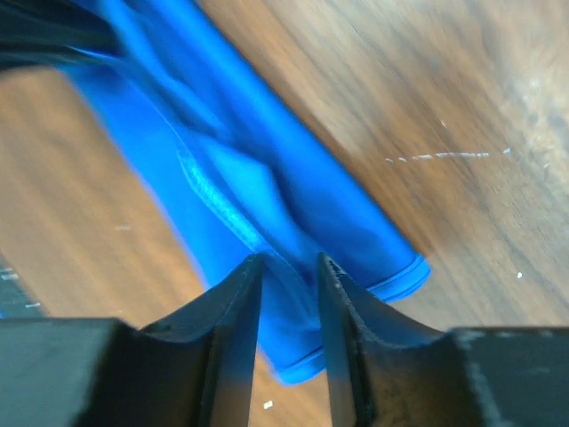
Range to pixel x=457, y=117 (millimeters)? 131mm
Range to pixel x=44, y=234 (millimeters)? 261mm
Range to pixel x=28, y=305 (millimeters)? 309mm
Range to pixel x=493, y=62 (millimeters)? 121mm
